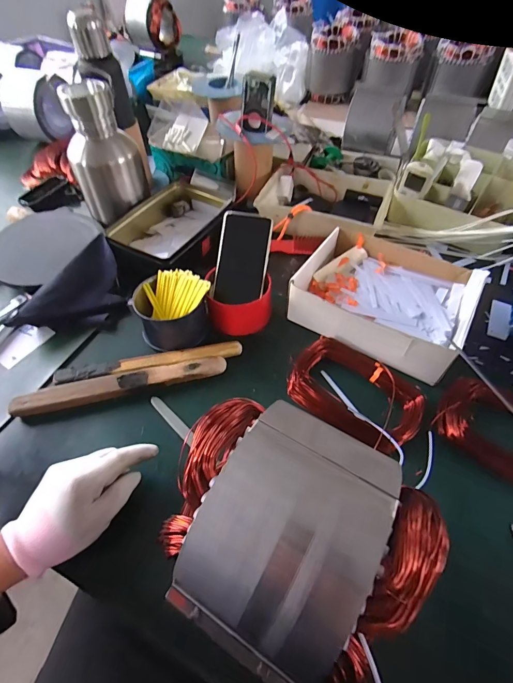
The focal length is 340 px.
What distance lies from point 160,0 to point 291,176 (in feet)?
3.536

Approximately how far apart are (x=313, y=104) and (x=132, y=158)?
0.827 m

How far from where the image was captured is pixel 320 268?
58.5 cm

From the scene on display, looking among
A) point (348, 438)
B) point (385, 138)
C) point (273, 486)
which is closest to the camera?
point (273, 486)

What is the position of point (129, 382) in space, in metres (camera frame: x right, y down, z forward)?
(-0.172, 0.055, 0.463)

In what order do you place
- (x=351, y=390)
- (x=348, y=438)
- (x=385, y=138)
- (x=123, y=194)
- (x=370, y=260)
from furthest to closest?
1. (x=385, y=138)
2. (x=123, y=194)
3. (x=370, y=260)
4. (x=351, y=390)
5. (x=348, y=438)

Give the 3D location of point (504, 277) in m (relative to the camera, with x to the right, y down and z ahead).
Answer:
(0.442, -0.114, 0.611)

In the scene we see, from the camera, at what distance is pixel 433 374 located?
466 mm

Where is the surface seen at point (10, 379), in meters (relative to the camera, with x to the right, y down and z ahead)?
(-0.353, 0.055, 0.492)

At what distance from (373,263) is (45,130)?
36.57 inches

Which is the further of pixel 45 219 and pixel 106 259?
pixel 45 219

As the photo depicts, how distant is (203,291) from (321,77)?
1037 millimetres

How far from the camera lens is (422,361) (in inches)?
18.04

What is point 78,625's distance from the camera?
46.7 cm

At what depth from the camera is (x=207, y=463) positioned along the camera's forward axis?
229mm

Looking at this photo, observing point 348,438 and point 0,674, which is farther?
point 0,674

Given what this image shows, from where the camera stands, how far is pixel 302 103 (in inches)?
45.39

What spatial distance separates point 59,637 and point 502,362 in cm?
74.3

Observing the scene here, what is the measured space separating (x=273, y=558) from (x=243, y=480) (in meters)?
0.044

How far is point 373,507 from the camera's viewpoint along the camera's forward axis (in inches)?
7.99

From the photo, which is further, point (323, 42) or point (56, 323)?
point (323, 42)

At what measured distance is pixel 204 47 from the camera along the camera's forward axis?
59.76 inches

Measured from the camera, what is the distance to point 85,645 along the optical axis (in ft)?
1.432
